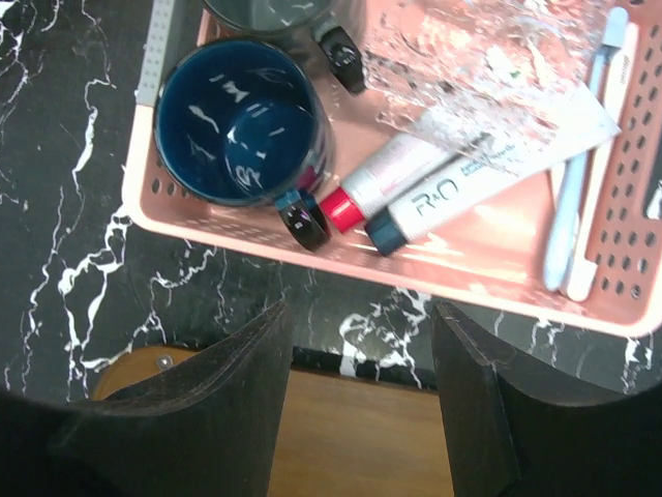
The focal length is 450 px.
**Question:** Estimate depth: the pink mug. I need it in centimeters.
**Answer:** No pink mug in view, so I can't say.

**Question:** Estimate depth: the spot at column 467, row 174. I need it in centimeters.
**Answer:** 27.9 cm

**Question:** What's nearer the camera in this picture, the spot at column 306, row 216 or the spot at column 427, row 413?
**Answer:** the spot at column 306, row 216

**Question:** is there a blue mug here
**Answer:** yes

